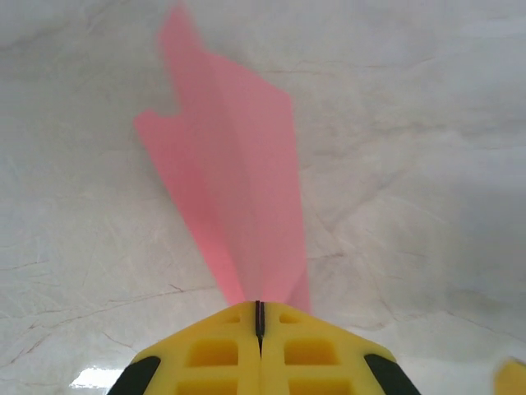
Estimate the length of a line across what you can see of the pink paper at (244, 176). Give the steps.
True span ≈ 18.0 cm
Edges: (166, 22), (309, 303)
Apparent span = √((309 - 166)² + (303 - 22)²) = 315 px
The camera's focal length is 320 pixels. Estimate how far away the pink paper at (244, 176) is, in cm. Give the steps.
Depth = focal length · true span / apparent span = 320 · 18.0 / 315 = 18.3 cm
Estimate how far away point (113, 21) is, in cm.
17.1
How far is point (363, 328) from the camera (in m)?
0.20
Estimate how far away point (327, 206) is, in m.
0.20
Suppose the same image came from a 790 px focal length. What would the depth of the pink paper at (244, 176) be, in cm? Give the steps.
Depth = focal length · true span / apparent span = 790 · 18.0 / 315 = 45.1 cm
